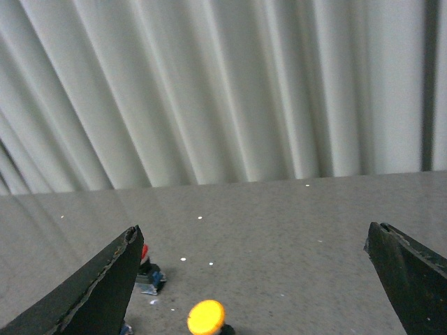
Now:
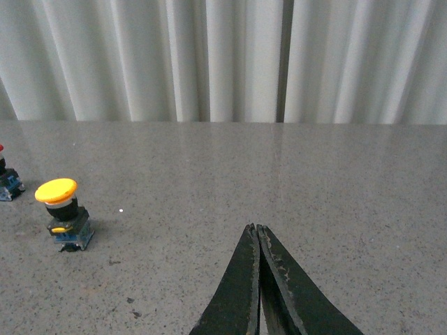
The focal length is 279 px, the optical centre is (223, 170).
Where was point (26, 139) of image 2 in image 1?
[160, 212]
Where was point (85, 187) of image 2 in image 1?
[218, 280]
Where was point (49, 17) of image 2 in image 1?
[171, 99]
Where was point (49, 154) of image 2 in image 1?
[181, 231]
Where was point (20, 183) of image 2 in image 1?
[162, 275]
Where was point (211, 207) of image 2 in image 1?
[365, 325]
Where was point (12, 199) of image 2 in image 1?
[157, 294]
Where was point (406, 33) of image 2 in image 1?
out of view
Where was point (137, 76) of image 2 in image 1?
[252, 138]
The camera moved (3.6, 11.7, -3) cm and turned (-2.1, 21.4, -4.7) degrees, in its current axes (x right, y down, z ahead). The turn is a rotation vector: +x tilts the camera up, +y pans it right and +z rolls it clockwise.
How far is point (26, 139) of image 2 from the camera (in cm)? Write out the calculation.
In image 1: (160, 212)
Lens distortion: small
With the camera's turn undone = (160, 212) rotated by (2.1, -21.4, 4.7) degrees = (31, 197)
Disparity in y = 197 - 139 = 58 px
Pixels from centre = 197 - 170 = 27 px
Depth = (focal length · move down - pixels from centre · move ahead) / disparity = (279 · 11.7 - 27 · (-3)) / 58 = (3264.3 - (-81)) / 58 = 3345.3 / 58 = 57.7 cm
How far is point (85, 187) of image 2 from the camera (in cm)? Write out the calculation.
In image 1: (218, 280)
Lens distortion: small
With the camera's turn undone = (218, 280) rotated by (2.1, -21.4, 4.7) degrees = (99, 272)
Disparity in y = 272 - 187 = 85 px
Pixels from centre = 272 - 170 = 102 px
Depth = (focal length · move down - pixels from centre · move ahead) / disparity = (279 · 11.7 - 102 · (-3)) / 85 = (3264.3 - (-306)) / 85 = 3570.3 / 85 = 42.0 cm
